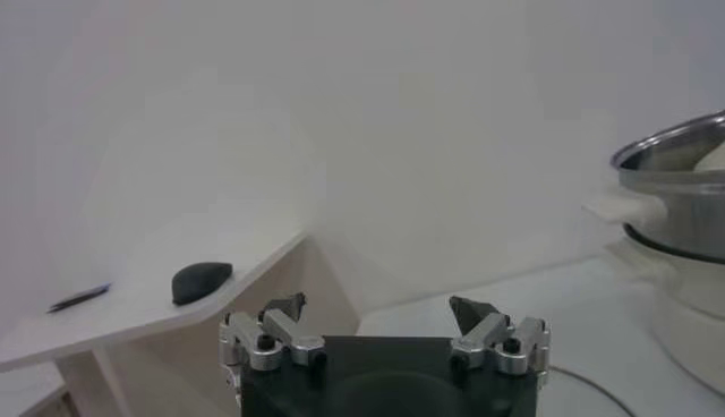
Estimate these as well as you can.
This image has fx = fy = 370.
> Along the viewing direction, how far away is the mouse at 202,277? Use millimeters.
Approx. 493 millimetres
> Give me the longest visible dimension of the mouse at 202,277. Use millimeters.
Approx. 87 millimetres
